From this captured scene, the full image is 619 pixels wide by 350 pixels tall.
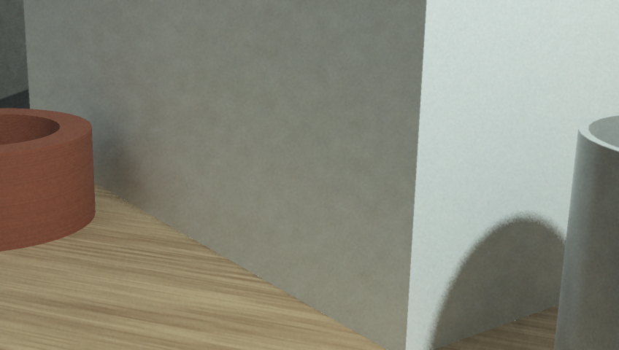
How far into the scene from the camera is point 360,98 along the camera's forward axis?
32.2 centimetres

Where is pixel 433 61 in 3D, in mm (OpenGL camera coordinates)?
(42, 38, -296)

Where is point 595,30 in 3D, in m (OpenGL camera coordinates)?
(0.112, 0.057, -0.346)

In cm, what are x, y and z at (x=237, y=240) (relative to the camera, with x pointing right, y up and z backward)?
(-3.3, -3.0, -40.7)

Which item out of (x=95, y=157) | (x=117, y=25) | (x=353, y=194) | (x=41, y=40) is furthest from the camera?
(x=41, y=40)

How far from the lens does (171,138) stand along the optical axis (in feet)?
1.460

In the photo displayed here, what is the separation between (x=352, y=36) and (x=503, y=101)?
6.0cm

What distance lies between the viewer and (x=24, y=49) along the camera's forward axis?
4843mm

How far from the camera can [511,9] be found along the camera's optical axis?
31.4cm

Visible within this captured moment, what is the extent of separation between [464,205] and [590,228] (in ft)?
0.224

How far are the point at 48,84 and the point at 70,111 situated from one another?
0.037 metres

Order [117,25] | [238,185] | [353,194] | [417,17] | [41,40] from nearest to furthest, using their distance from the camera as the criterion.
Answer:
[417,17] → [353,194] → [238,185] → [117,25] → [41,40]

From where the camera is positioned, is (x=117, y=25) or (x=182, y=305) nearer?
(x=182, y=305)

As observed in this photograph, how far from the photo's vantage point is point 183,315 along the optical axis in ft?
1.165

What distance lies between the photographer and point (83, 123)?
1.546 feet

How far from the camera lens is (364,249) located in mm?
333

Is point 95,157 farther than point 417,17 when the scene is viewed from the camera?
Yes

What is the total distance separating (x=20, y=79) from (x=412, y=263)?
482.5 cm

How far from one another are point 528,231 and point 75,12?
306 mm

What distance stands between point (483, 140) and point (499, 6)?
48mm

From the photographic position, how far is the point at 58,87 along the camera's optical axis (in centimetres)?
55.8

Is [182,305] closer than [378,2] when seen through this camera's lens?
No

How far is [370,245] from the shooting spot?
1.081 ft
